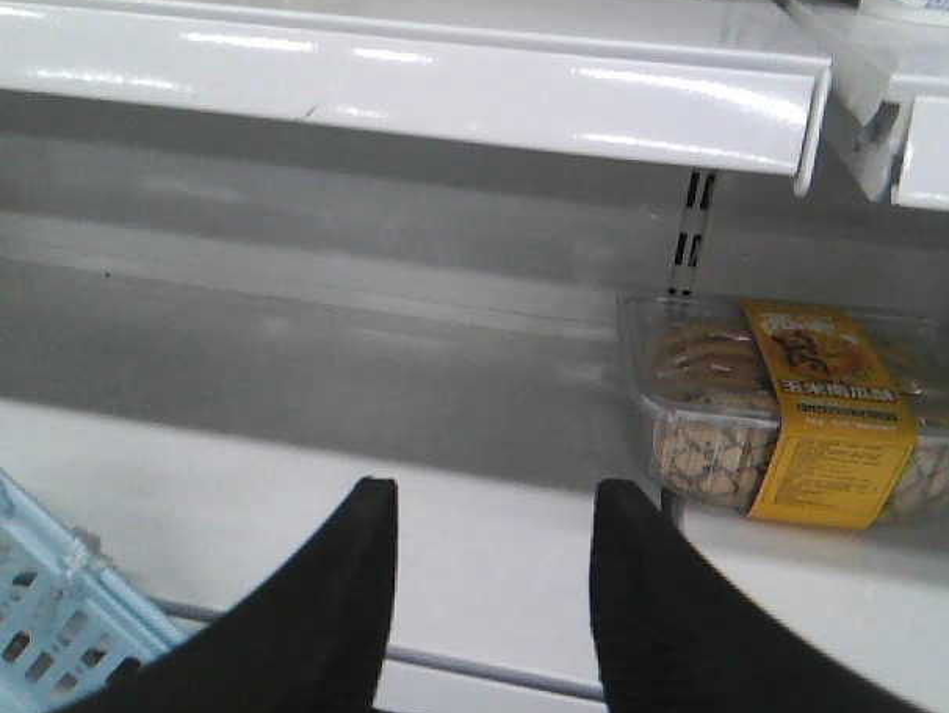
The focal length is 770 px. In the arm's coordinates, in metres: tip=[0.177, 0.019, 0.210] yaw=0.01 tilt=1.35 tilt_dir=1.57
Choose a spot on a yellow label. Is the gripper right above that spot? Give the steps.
Yellow label: at (799, 406)
Where the gripper would land: below the image
Error right in the image ≈ 0.181 m
Error up in the image ≈ 0.259 m
Image right, in the arm's axes = (cos(yaw), sin(yaw)) = (cos(0.01), sin(0.01)) = (1.000, 0.010)
Image up, in the arm's axes = (-sin(yaw), cos(yaw)) = (-0.010, 1.000)
Move = error right × image right + error up × image up = 0.181 × (1.000, 0.010) + 0.259 × (-0.010, 1.000) = (0.178, 0.261) m
Goal = tip + move = (0.177, 0.019) + (0.178, 0.261) = (0.355, 0.280) m
Distance to move = √(0.178² + 0.261²) = 0.316 m
Lined up (within 0.02 m)? 0.316 ≥ 0.02, so no
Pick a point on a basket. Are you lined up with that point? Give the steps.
Basket: at (49, 632)
Where the gripper would land: below the image
Error right in the image ≈ -0.196 m
Error up in the image ≈ 0.144 m
Image right, in the arm's axes = (cos(yaw), sin(yaw)) = (cos(0.01), sin(0.01)) = (1.000, 0.010)
Image up, in the arm's axes = (-sin(yaw), cos(yaw)) = (-0.010, 1.000)
Move = error right × image right + error up × image up = -0.196 × (1.000, 0.010) + 0.144 × (-0.010, 1.000) = (-0.197, 0.142) m
Goal = tip + move = (0.177, 0.019) + (-0.197, 0.142) = (-0.020, 0.161) m
Distance to move = √((-0.197)² + 0.142²) = 0.243 m
Lined up (within 0.02 m)? 0.243 ≥ 0.02, so no
